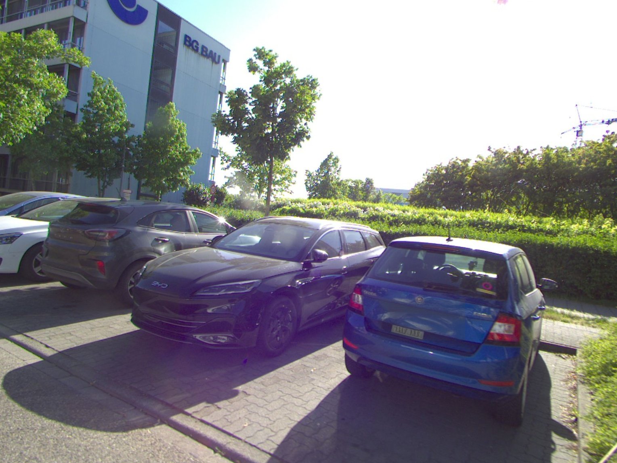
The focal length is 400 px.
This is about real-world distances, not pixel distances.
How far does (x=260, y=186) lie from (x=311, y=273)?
862 inches

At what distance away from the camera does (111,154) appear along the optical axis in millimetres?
28544

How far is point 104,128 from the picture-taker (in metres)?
28.5

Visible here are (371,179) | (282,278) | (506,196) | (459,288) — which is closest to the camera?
(459,288)

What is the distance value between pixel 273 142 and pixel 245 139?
1382 mm

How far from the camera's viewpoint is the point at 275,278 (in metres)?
4.39

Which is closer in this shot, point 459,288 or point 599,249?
point 459,288

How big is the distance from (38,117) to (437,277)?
14.4 meters

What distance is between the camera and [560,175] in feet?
70.0

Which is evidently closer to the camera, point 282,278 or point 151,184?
point 282,278

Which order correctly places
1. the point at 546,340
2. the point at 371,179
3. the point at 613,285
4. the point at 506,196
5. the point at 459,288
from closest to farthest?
the point at 459,288 < the point at 546,340 < the point at 613,285 < the point at 506,196 < the point at 371,179

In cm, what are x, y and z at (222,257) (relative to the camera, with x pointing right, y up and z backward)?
(-101, -30, -478)

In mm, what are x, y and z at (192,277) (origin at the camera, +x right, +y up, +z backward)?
(-1198, -458, -4189)

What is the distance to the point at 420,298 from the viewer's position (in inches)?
126

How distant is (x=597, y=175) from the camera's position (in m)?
20.4

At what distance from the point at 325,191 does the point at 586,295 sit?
2468 cm

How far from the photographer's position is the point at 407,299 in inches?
129

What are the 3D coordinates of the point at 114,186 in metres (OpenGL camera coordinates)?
(-17.22, 3.81, -36.58)

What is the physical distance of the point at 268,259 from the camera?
476cm

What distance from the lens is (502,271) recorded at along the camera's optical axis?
3263 millimetres

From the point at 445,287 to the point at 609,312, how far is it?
8.15 meters

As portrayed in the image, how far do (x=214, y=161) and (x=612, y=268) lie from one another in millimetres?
42369

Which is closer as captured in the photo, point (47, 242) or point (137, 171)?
point (47, 242)
